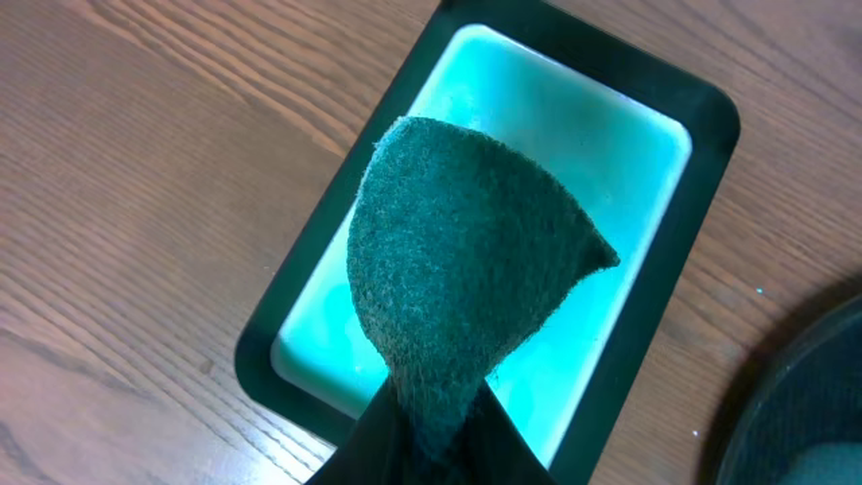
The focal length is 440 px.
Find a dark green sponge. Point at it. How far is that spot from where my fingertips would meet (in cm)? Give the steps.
Where the fingertips would meet: at (430, 398), depth ≈ 9.5 cm
Dark green sponge: at (477, 243), depth ≈ 7.9 cm
Ahead = object depth − fingertip depth = 7.9 − 9.5 = -1.6 cm
Right of the fingertips ≈ 0.9 cm
Down from the fingertips ≈ -3.4 cm
Distance = √(ahead² + right² + down²) = √((-1.6)² + 0.9² + (-3.4)²) = 3.9 cm
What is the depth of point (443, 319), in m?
0.07
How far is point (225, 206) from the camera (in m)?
0.27
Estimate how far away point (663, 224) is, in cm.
26.9
